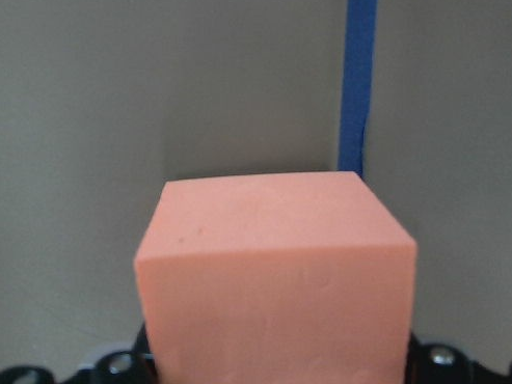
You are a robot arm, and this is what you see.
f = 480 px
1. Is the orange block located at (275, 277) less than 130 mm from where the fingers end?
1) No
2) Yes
2)
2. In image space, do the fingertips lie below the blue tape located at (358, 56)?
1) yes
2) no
1)
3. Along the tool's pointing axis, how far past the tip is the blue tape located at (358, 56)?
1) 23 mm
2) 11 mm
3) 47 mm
2)
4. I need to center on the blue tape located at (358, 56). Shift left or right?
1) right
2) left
1)
